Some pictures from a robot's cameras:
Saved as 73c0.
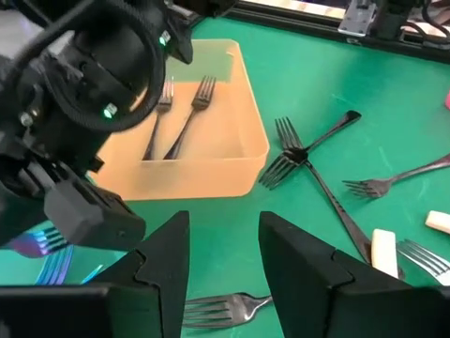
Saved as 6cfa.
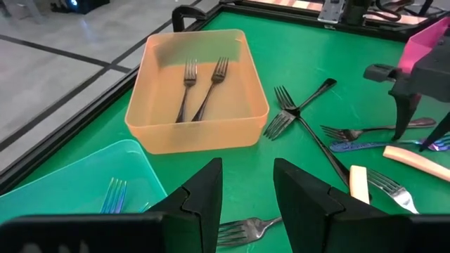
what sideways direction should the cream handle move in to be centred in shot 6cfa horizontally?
Left.

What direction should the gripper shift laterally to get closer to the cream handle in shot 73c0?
Right.

